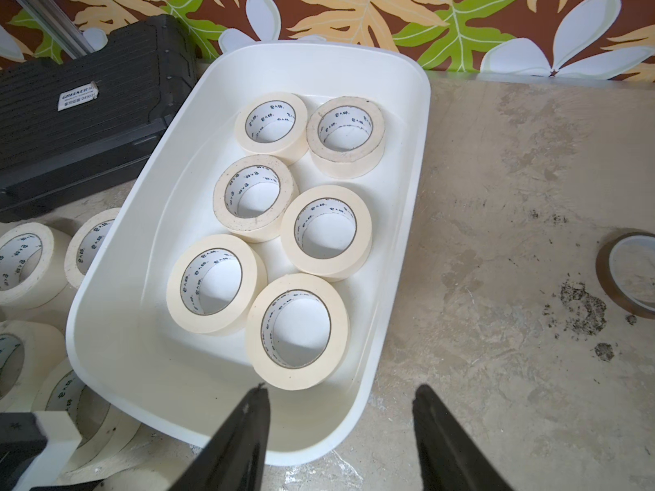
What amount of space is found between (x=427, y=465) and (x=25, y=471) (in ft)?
0.733

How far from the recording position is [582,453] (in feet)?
0.858

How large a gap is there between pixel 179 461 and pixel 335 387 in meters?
0.192

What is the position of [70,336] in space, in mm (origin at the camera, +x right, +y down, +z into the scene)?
(-259, 86, 287)

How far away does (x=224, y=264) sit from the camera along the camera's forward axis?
0.392 metres

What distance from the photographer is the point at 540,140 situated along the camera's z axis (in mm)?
391

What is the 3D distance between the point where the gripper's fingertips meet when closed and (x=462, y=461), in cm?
4.3

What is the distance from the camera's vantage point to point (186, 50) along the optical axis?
1.657ft

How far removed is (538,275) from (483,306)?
0.078m

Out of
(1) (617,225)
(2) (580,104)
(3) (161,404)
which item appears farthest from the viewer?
(2) (580,104)

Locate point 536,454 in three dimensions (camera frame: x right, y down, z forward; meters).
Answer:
(0.208, 0.194, 0.267)

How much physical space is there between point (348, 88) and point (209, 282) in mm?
341

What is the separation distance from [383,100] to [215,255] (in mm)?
326

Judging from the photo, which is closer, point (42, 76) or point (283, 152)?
point (283, 152)

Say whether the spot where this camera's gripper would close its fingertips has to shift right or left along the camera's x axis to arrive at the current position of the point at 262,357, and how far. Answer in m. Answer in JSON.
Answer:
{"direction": "left", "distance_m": 0.074}

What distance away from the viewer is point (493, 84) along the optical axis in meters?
0.440

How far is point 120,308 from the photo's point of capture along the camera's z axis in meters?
0.340

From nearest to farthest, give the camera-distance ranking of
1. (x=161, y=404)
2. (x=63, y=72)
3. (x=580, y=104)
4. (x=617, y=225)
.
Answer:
1. (x=161, y=404)
2. (x=617, y=225)
3. (x=580, y=104)
4. (x=63, y=72)

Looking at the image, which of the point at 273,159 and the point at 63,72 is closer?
the point at 273,159

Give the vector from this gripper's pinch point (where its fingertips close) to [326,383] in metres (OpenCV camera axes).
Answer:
(-0.004, 0.095, 0.219)

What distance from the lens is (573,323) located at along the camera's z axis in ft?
0.990

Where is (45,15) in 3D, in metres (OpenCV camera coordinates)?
(-0.578, -0.440, 0.585)

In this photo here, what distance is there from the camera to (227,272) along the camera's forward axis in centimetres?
38.8

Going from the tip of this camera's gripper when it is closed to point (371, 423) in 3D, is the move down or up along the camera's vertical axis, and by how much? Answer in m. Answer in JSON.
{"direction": "down", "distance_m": 0.129}

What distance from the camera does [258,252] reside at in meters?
0.391

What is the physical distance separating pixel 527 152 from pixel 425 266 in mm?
223

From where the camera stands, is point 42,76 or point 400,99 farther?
point 42,76
